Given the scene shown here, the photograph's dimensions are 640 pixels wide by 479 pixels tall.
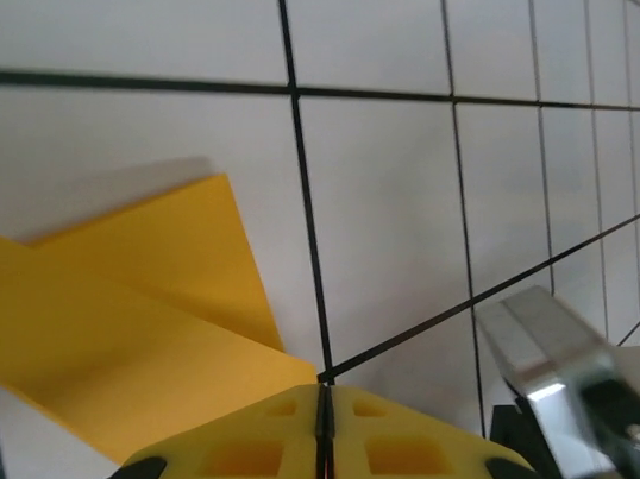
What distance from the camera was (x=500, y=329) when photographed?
5.39 inches

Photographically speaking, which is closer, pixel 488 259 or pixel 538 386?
pixel 538 386

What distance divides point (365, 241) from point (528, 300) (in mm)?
63

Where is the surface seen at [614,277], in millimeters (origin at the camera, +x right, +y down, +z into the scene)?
(247, 32, 392)

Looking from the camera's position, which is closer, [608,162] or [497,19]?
[497,19]

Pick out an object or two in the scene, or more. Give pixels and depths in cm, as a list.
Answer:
- paper (119, 306): 11.4 cm

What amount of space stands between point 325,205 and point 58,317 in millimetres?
92

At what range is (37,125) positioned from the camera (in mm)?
107

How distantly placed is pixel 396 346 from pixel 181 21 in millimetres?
143

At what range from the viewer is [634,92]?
0.438 meters

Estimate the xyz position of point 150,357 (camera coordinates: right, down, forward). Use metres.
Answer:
(-0.043, 0.030, 0.119)

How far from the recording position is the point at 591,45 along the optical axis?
35.8 cm

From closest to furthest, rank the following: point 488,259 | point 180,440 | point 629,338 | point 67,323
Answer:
point 180,440 < point 67,323 < point 488,259 < point 629,338

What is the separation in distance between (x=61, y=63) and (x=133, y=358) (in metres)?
0.073

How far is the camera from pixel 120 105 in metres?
0.120

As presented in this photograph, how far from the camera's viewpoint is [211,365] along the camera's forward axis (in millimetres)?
128

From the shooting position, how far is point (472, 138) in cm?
23.7

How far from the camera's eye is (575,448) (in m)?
0.122
